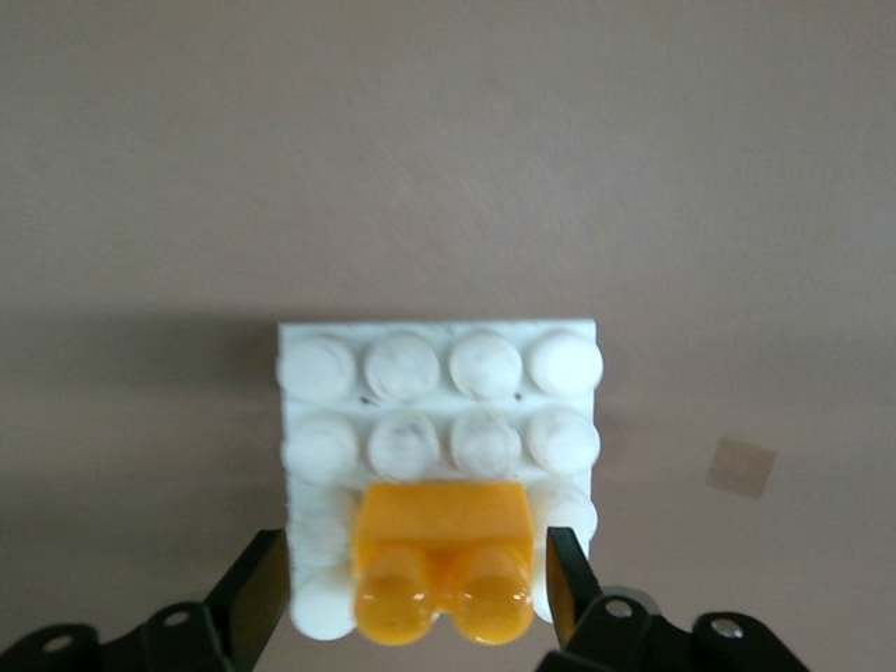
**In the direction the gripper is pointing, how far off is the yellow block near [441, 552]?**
1.4 cm.

